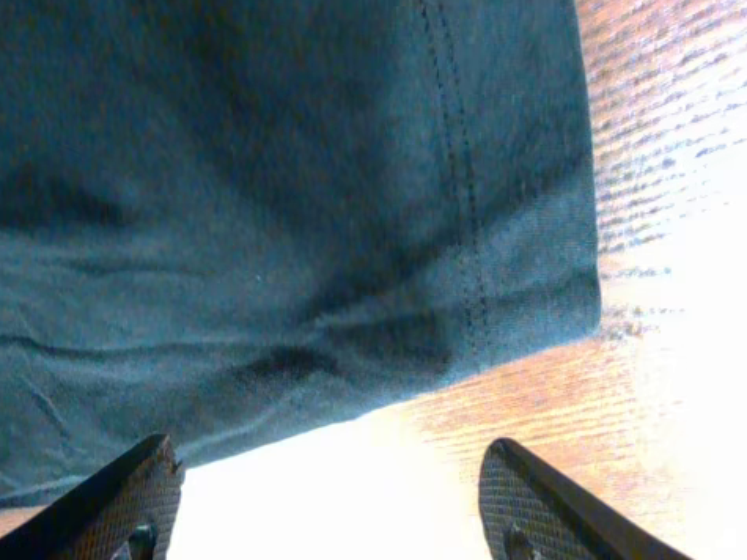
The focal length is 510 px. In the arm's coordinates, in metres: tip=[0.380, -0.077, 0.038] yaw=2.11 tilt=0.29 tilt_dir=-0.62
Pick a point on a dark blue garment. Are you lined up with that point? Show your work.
Dark blue garment: at (213, 211)
Where the gripper would land: (371, 334)
Offset right in the picture ~ -0.040 m
Offset up in the picture ~ 0.029 m
Picture right, in the arm's axes = (cos(yaw), sin(yaw)) = (cos(2.11), sin(2.11)) = (-0.513, 0.858)
Picture up, in the arm's axes = (-sin(yaw), cos(yaw)) = (-0.858, -0.513)
Move = offset right * picture right + offset up * picture up = -0.040 * (-0.513, 0.858) + 0.029 * (-0.858, -0.513) = (-0.004, -0.049) m
Target = tip + move = (0.380, -0.077) + (-0.004, -0.049) = (0.376, -0.126) m
Distance to move = sqrt((-0.004)**2 + (-0.049)**2) = 0.049 m
Lined up (within 0.02 m)? 0.049 >= 0.02, so no
